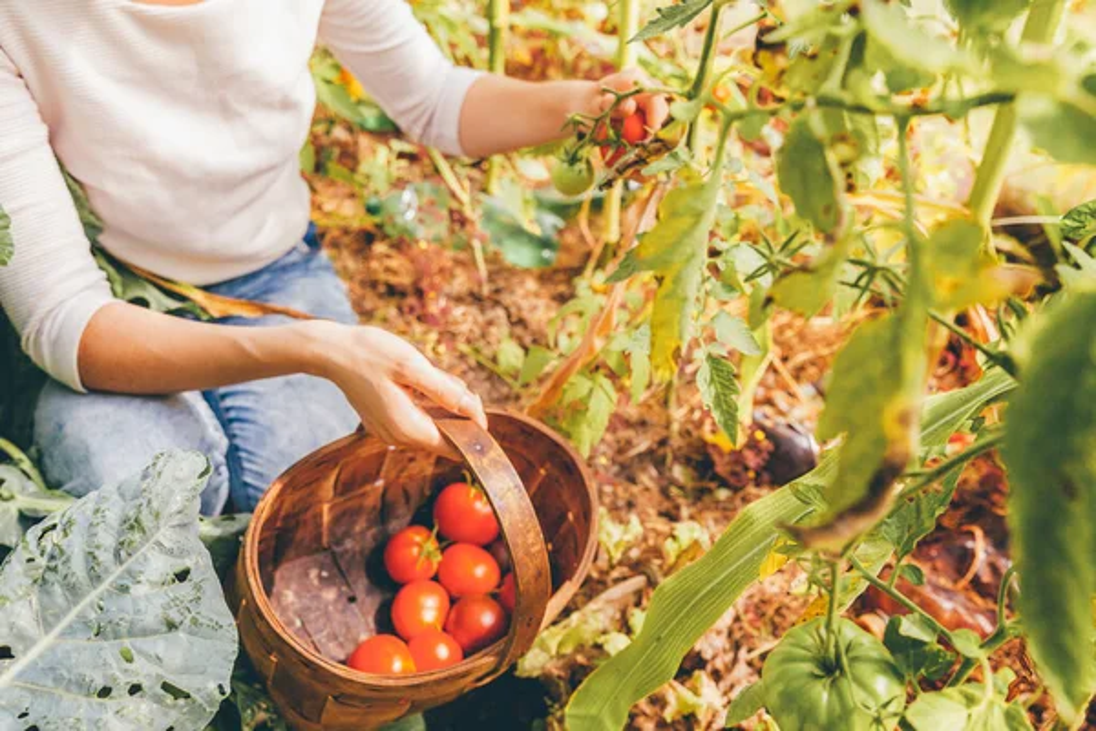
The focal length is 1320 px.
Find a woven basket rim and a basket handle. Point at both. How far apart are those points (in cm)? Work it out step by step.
Woven basket rim: at (426, 677), depth ≈ 102.8 cm
Basket handle: at (510, 525), depth ≈ 101.4 cm
Gap in the image plane ≈ 13.6 cm
Depth gap = 102.8 - 101.4 = 1.4 cm
Straight-line distance = √(gap in the image plane² + depth gap²) = √(13.6² + 1.4²) = 13.7 cm
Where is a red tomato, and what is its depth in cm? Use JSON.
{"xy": [382, 656], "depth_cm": 118.2}
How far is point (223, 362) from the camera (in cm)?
113.9
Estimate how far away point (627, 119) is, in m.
1.165
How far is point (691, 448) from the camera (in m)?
1.501
